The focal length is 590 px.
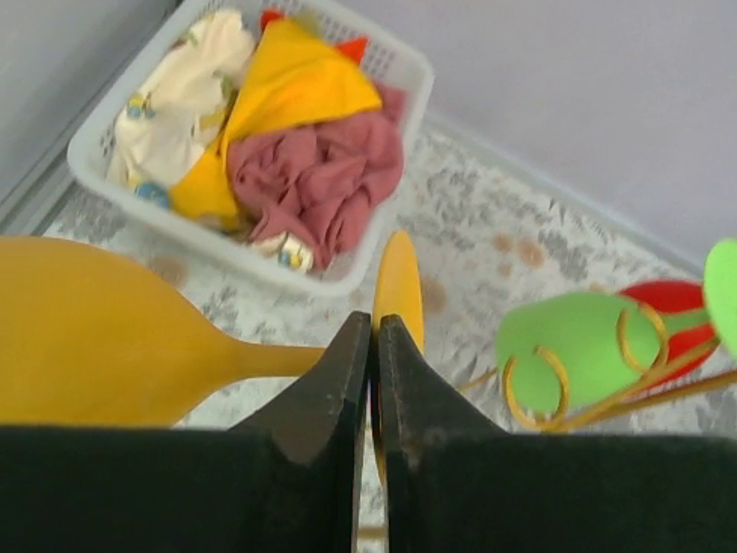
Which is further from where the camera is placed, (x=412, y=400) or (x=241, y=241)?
(x=241, y=241)

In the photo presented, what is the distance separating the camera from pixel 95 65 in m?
0.603

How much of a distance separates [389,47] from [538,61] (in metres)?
0.178

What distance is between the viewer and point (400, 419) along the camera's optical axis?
0.273 feet

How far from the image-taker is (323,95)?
23.14 inches

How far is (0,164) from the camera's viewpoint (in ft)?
1.712

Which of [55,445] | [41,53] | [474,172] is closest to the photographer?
[55,445]

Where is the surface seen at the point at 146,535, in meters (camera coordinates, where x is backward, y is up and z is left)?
(-0.032, -0.014, 0.012)

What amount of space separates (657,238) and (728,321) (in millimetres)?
606

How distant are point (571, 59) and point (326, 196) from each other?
354 mm

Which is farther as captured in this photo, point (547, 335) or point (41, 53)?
point (41, 53)

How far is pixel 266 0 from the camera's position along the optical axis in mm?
648

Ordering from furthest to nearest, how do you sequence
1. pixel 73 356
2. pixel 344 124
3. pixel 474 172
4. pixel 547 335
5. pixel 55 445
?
pixel 474 172, pixel 344 124, pixel 547 335, pixel 73 356, pixel 55 445

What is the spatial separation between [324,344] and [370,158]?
19.0 cm

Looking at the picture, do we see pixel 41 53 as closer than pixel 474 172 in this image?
Yes

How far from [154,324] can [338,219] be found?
36.3cm

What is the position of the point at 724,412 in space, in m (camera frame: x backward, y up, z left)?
(-0.756, -0.177, -0.465)

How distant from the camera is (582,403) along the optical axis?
15.52 inches

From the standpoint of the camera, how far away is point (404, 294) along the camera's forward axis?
16.5 centimetres

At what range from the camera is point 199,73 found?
0.561m

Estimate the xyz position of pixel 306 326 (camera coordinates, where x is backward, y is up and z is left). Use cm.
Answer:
(-59.3, -4.9, 6.2)

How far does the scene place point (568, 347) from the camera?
379 mm

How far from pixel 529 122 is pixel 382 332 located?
27.39 inches
